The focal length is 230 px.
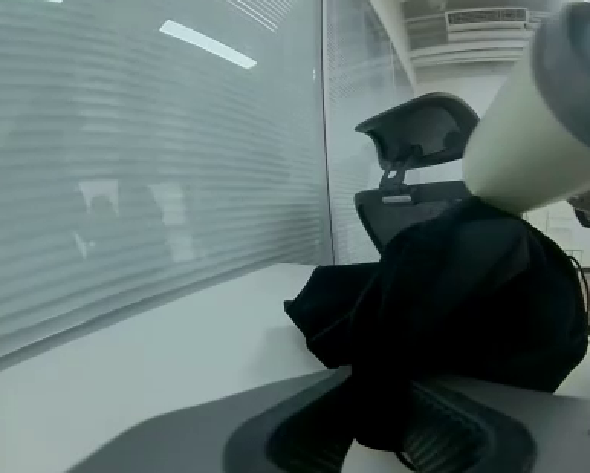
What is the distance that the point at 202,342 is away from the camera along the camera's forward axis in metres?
0.253

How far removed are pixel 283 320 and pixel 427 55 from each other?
3337 mm

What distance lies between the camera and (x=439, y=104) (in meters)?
0.378

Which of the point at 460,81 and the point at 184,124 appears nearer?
the point at 184,124

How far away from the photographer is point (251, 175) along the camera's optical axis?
578 mm

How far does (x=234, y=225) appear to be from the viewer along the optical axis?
0.542 m

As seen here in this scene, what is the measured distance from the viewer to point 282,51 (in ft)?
2.041

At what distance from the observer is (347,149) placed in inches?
37.22

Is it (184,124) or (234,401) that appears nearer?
(234,401)

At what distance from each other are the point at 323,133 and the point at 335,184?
191 mm

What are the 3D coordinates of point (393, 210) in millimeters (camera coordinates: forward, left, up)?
(584, -264, 74)

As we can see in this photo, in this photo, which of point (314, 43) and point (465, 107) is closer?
point (465, 107)

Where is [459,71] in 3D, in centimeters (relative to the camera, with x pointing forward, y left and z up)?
(212.3, -195.6, 225.2)

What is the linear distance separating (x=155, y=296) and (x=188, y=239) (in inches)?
4.72

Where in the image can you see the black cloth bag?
(465, 303)

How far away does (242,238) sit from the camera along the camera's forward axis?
0.559 m

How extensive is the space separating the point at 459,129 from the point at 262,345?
1.814 ft

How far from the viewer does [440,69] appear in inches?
89.34
